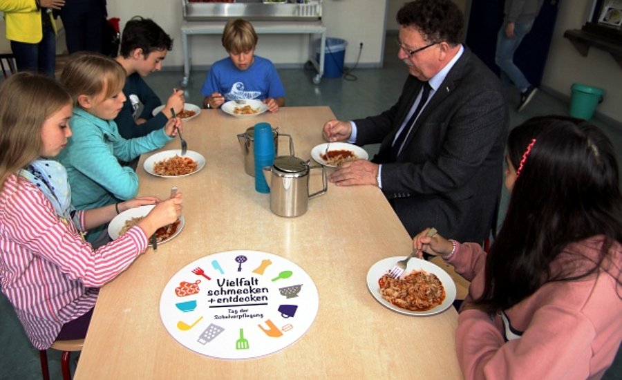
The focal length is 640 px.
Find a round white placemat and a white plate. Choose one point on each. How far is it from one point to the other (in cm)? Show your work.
Round white placemat: at (238, 304), depth ≈ 160.9 cm
White plate: at (410, 267), depth ≈ 176.3 cm
Offset across the image ≈ 46.1 cm
Depth offset = 176.3 - 160.9 = 15.4 cm
Total distance = √(offset across the image² + depth offset²) = √(46.1² + 15.4²) = 48.6 cm
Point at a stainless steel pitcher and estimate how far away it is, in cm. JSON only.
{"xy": [291, 185], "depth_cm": 191.4}
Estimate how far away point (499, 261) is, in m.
1.512
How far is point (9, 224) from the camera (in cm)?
163.3
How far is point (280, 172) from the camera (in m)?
1.884
